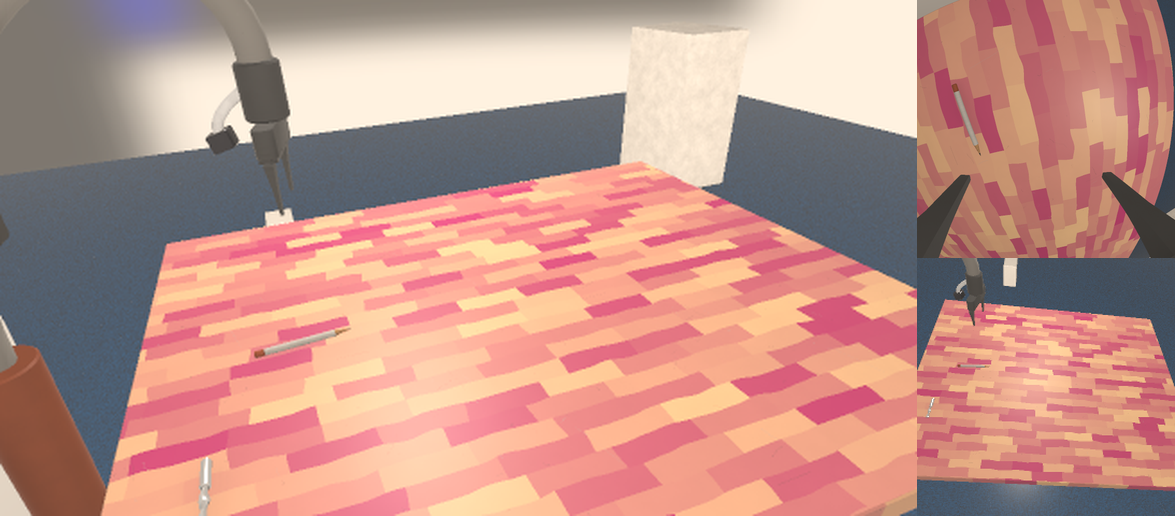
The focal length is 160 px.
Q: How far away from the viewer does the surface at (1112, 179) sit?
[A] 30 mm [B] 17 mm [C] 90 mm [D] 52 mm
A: C
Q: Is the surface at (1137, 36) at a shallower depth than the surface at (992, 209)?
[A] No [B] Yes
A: B
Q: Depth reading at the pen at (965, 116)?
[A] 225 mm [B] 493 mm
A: A
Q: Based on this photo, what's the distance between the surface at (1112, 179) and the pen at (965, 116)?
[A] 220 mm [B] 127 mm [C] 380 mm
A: A
